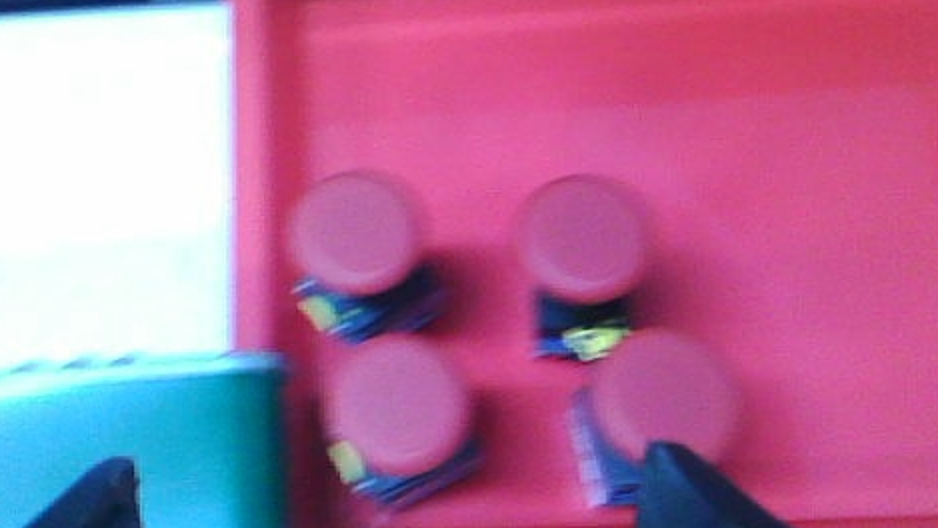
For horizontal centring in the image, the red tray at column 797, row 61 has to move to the left.
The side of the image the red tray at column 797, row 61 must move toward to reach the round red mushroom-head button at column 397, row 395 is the left.
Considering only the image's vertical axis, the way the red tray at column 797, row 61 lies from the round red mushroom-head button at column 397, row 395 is up.
